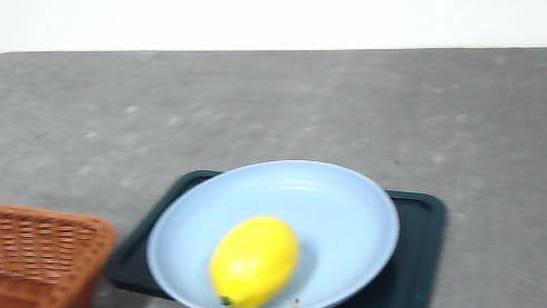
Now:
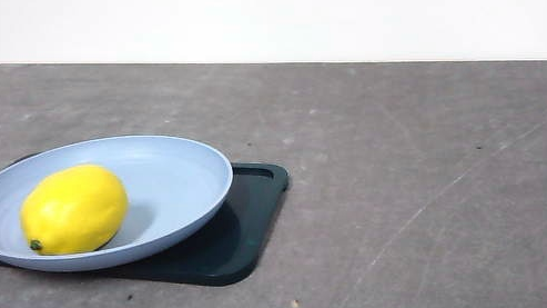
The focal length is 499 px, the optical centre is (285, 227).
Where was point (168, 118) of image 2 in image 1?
[308, 125]
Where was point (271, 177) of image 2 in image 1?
[428, 211]
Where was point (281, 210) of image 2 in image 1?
[442, 253]
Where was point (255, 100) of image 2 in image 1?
[396, 102]
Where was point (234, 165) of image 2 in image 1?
[387, 192]
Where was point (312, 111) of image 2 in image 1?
[460, 118]
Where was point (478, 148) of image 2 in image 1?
out of view
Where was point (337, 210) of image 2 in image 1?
[504, 257]
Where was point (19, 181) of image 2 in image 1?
[189, 212]
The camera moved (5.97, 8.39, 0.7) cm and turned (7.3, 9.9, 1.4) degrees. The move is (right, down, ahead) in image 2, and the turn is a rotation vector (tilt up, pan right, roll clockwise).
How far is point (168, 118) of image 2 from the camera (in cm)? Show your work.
Match in image 1: (308, 125)
Lens distortion: small
Without the rotation = (308, 125) rotated by (-7.3, -9.9, -1.4) degrees = (220, 190)
Shift in y = 190 - 118 = 72 px
Pixels from centre = 190 - 227 = -37 px
Depth = (focal length * move down - pixels from centre * move ahead) / shift = (499 * 8.39 - (-37) * 0.7) / 72 = (4186.61 - (-25.9)) / 72 = 4212.51 / 72 = 58.5 cm
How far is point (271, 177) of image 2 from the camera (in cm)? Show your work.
Match in image 1: (428, 211)
Lens distortion: small
Without the rotation = (428, 211) rotated by (-7.3, -9.9, -1.4) degrees = (339, 272)
Shift in y = 272 - 177 = 95 px
Pixels from centre = 272 - 227 = 45 px
Depth = (focal length * move down - pixels from centre * move ahead) / shift = (499 * 8.39 - 45 * 0.7) / 95 = (4186.61 - 31.5) / 95 = 4155.11 / 95 = 43.7 cm
